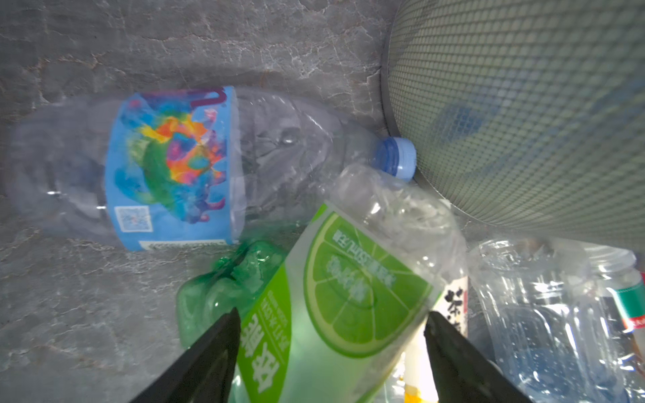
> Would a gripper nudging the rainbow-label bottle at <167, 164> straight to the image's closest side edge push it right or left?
left
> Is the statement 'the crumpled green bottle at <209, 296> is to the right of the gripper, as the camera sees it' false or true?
false
